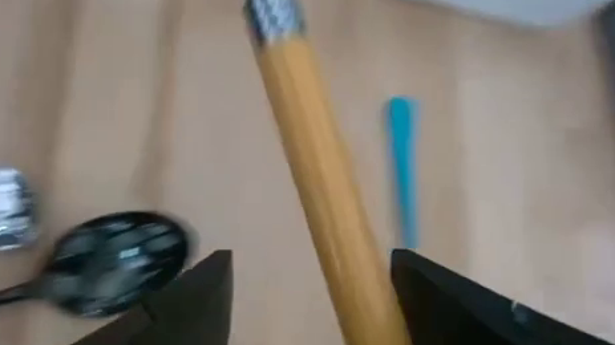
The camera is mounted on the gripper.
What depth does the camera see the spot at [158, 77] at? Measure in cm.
21.4cm

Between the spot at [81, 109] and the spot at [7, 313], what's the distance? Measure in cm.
9.4cm

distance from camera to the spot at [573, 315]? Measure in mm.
288mm

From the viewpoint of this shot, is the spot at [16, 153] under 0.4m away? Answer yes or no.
yes

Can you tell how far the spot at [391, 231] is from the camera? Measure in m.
0.247m

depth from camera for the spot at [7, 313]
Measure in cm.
15.8cm

